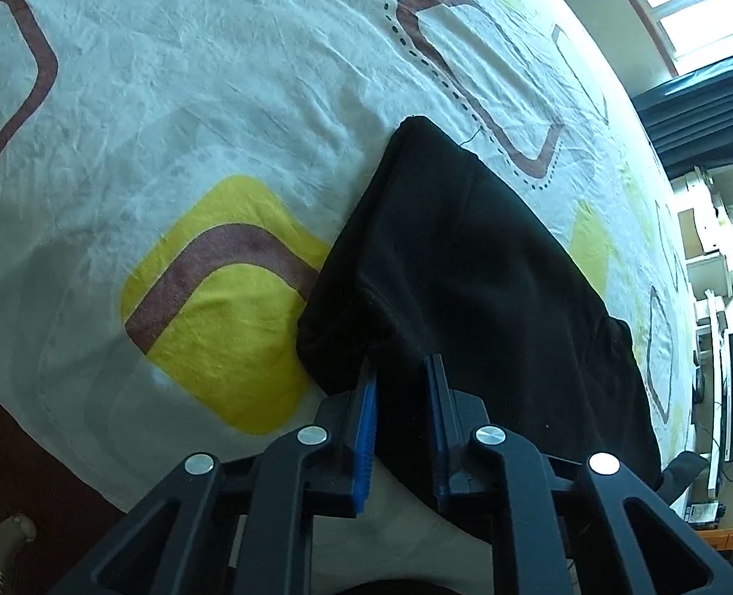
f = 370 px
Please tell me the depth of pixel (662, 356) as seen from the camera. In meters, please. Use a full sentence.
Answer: From where the picture was taken, pixel (662, 356) is about 0.510 meters away.
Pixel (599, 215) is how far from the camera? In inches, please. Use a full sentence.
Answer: Along the camera's viewing axis, pixel (599, 215) is 15.3 inches out.
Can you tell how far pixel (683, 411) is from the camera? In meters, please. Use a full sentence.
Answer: Pixel (683, 411) appears at a camera distance of 0.634 meters.
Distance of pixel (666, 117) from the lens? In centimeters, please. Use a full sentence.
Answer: Measured from the camera, pixel (666, 117) is 198.2 centimeters away.
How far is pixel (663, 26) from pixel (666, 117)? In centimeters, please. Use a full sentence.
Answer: The straight-line distance between pixel (663, 26) and pixel (666, 117) is 79.6 centimeters.
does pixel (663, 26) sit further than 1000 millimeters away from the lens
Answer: yes
